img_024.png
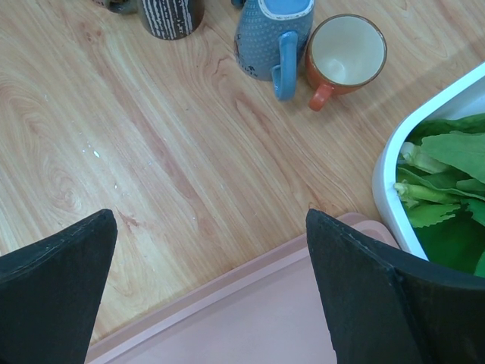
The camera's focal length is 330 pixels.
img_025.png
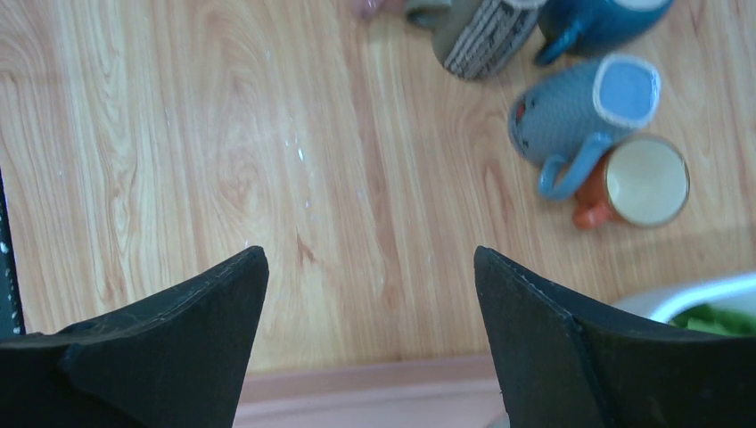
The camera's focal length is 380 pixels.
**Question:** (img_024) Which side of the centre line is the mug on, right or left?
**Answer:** Right.

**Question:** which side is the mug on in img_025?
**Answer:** Right.

